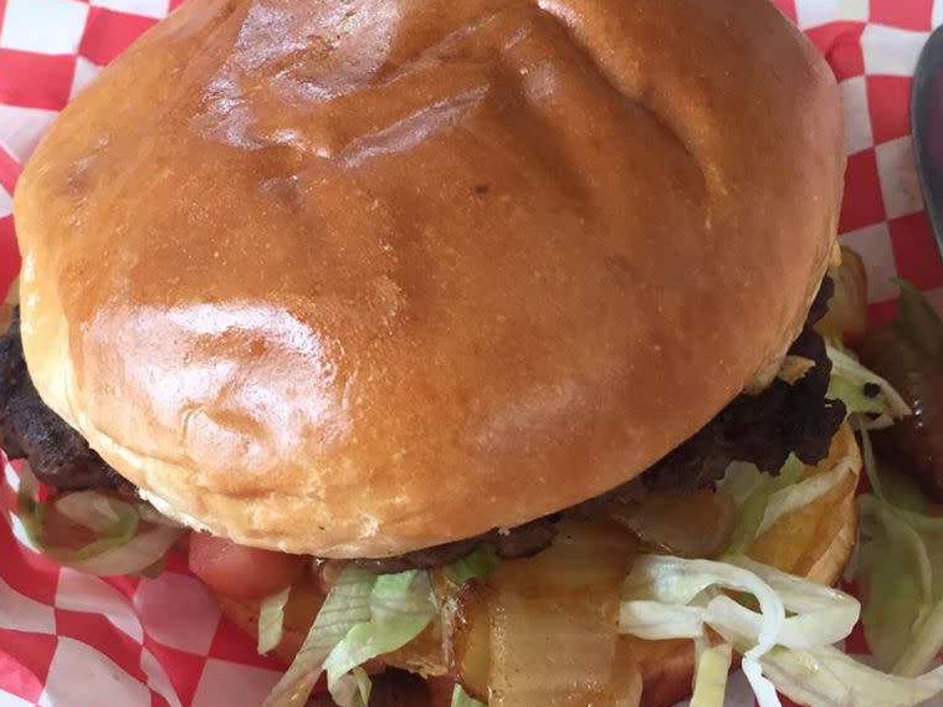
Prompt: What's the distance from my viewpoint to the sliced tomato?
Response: 25.6 cm

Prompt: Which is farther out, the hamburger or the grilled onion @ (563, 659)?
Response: the grilled onion

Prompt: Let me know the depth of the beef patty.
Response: 23.1 cm

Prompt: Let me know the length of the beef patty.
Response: 11.5 cm

